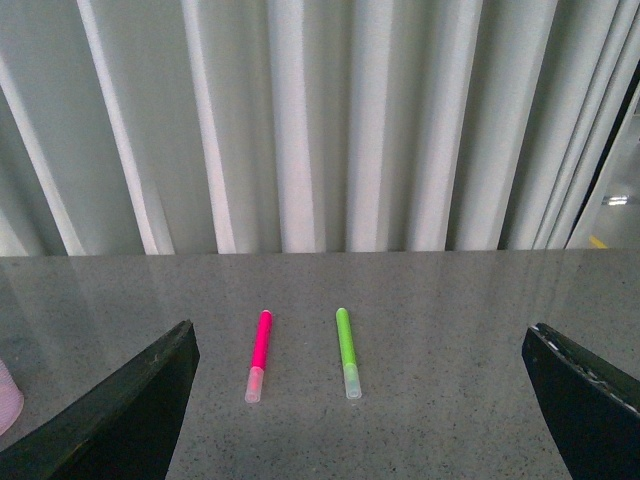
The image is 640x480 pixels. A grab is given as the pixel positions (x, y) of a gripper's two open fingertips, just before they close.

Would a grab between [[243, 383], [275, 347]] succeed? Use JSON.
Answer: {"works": false, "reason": "slips"}

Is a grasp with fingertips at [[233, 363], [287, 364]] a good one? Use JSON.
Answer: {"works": true}

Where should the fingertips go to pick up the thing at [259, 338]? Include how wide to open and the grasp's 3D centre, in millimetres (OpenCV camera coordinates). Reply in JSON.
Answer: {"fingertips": [[246, 354], [276, 354]], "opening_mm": 36, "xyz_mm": [-69, 128, 466]}

